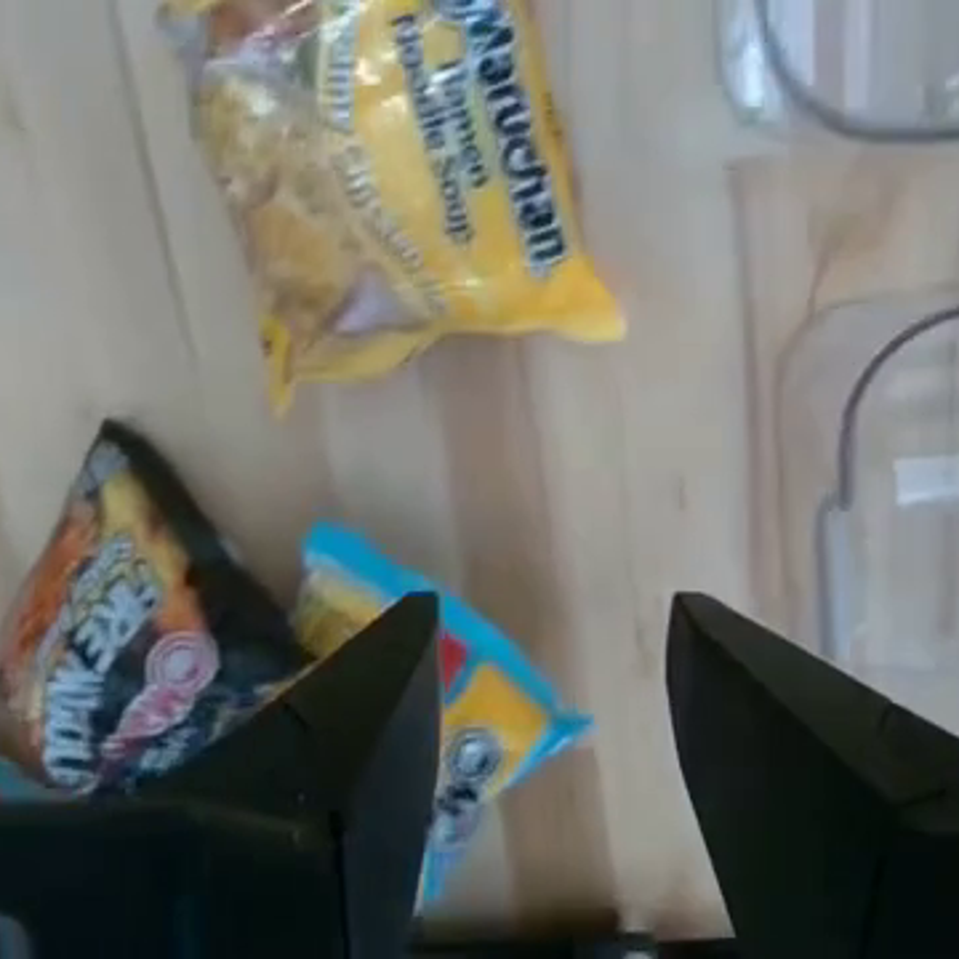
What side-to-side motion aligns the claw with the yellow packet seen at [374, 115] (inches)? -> left by 1.7 inches
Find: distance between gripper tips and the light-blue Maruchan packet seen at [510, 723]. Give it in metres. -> 0.205 metres
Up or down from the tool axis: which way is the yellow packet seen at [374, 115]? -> up
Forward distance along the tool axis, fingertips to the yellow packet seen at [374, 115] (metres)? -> 0.191 metres
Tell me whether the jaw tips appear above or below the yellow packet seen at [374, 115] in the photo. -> below
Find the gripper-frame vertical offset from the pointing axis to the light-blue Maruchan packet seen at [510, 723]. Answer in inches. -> down by 5.1 inches
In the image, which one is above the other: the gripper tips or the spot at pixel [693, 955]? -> the gripper tips
